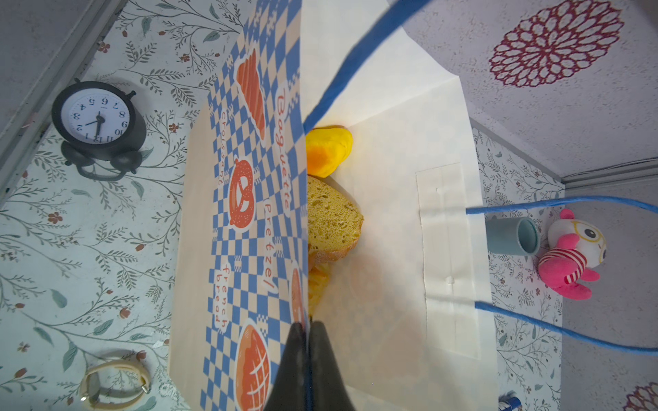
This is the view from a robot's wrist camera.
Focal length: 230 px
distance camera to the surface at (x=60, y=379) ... 274 millimetres.
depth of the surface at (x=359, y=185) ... 279 millimetres.
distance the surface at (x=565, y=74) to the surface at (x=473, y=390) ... 599 millimetres.
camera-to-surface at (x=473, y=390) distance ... 176 millimetres.
